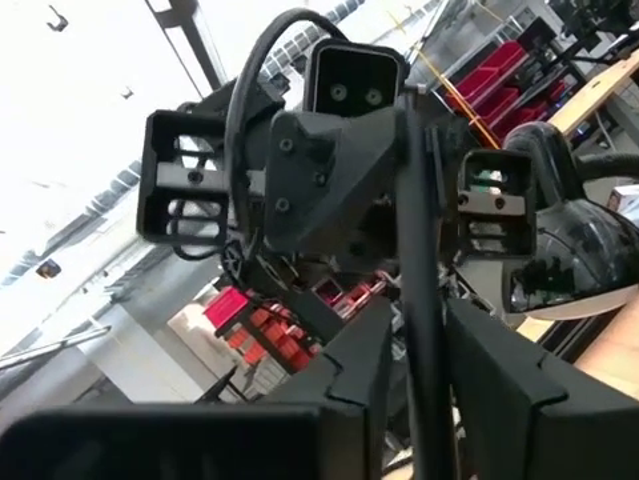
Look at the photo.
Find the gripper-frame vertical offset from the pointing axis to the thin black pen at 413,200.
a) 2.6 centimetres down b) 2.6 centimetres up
b
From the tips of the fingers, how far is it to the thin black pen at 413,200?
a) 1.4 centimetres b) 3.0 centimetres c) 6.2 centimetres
b
